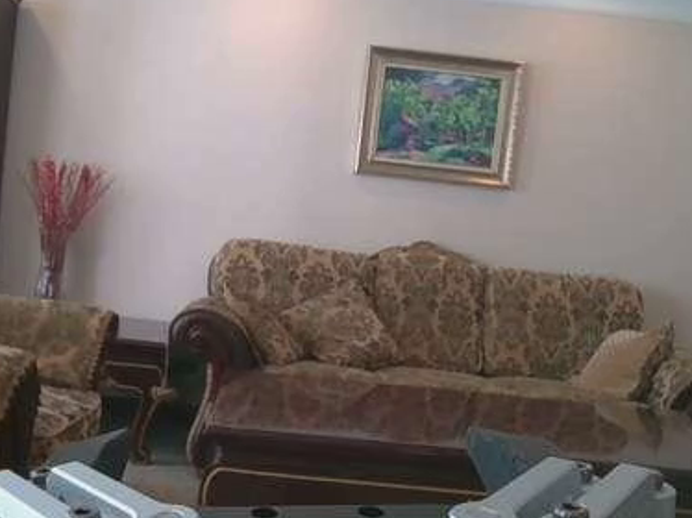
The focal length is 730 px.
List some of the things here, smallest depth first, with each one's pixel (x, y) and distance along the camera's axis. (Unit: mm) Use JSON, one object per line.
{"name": "patterned cushion", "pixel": [65, 417], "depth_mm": 1803}
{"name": "wooden side table", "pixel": [137, 359], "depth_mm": 2830}
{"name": "patterned cushion", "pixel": [276, 345], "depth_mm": 2854}
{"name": "patterned cushion", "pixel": [624, 367], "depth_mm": 2957}
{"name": "patterned cushion", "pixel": [341, 326], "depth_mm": 3115}
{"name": "patterned cushion", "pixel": [539, 324], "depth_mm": 3312}
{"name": "patterned cushion", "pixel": [274, 276], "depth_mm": 3327}
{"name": "patterned cushion", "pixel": [430, 296], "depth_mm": 3350}
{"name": "glass vase", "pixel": [49, 285], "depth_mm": 3387}
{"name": "framed landscape painting", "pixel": [432, 117], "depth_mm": 3610}

